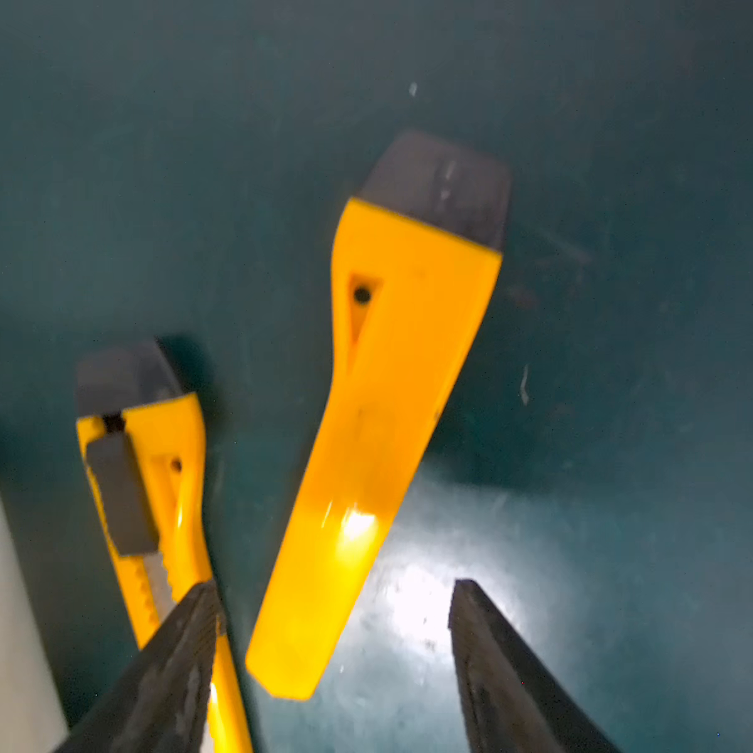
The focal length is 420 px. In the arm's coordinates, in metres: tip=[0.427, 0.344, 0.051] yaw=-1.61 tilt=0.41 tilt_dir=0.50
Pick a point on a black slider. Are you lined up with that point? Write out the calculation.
Black slider: pixel (122, 496)
Where the gripper would land: (337, 571)
Gap right in the image ≈ -0.065 m
Gap up in the image ≈ 0.013 m
Image right, in the arm's axes = (cos(yaw), sin(yaw)) = (cos(-1.61), sin(-1.61)) = (-0.039, -0.999)
Image up, in the arm's axes = (-sin(yaw), cos(yaw)) = (0.999, -0.039)
Move = gap right × image right + gap up × image up = -0.065 × (-0.039, -0.999) + 0.013 × (0.999, -0.039) = (0.016, 0.064) m
Goal = tip + move = (0.427, 0.344) + (0.016, 0.064) = (0.443, 0.408) m
Length of the move = √(0.016² + 0.064²) = 0.066 m
Lined up (within 0.02 m)? 0.066 ≥ 0.02, so no
